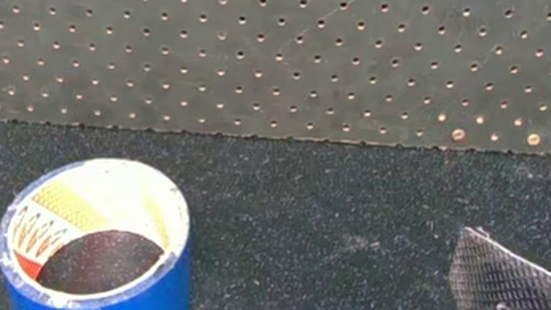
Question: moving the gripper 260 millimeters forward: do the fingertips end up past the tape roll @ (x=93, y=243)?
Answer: yes

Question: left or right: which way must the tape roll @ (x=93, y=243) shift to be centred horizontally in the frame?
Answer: right

